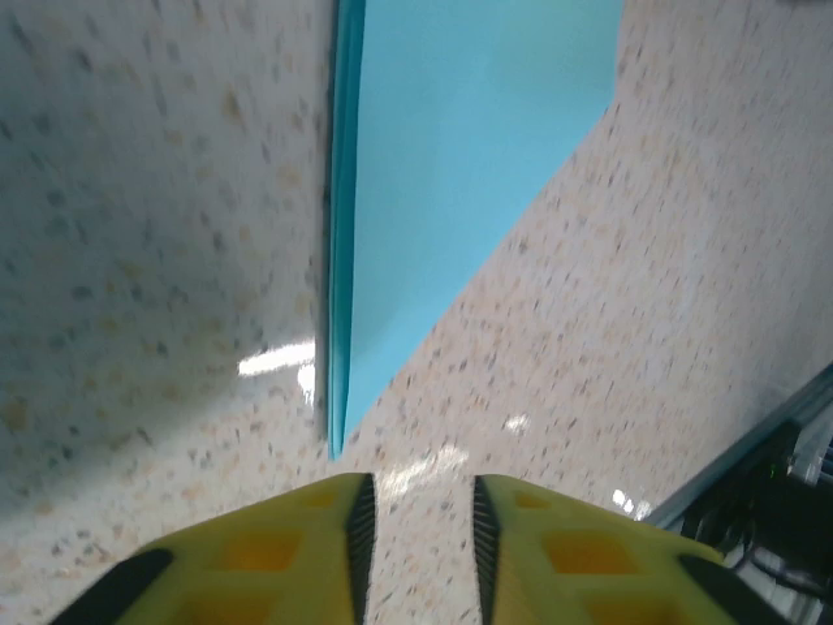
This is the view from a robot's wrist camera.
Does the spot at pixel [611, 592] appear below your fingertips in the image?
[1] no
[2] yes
2
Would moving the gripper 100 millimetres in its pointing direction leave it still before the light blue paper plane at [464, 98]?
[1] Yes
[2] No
2
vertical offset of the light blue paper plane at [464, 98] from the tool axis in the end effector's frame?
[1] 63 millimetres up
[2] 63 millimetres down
1
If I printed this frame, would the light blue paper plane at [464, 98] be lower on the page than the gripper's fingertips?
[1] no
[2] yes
1
